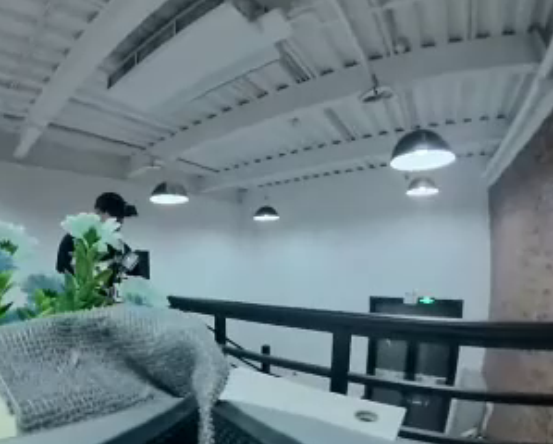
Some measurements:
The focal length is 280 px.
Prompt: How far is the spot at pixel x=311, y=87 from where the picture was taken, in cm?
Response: Around 288.8 cm.

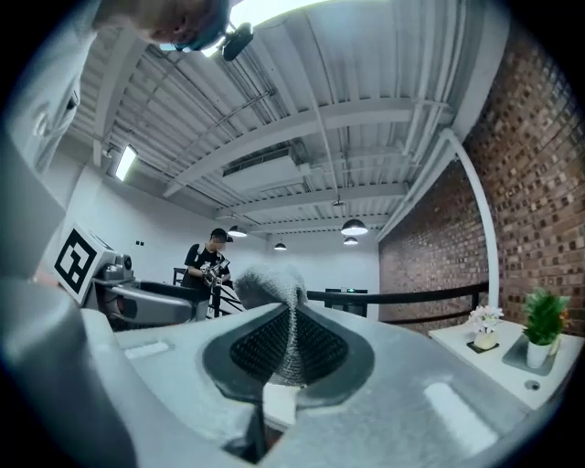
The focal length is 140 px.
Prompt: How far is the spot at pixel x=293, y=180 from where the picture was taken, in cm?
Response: Around 238.3 cm.

